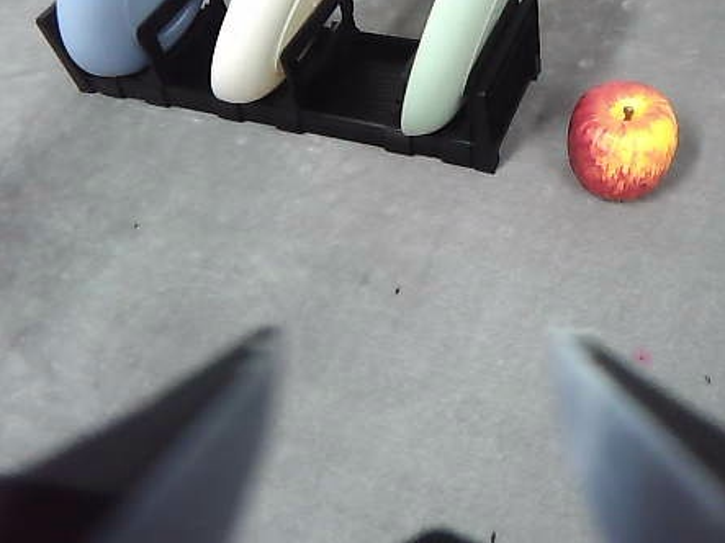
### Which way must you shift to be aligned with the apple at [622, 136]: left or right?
right

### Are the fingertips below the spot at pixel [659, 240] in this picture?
yes

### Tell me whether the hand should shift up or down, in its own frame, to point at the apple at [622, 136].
down

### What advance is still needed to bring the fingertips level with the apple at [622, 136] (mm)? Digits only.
327

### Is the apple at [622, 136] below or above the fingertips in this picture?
above

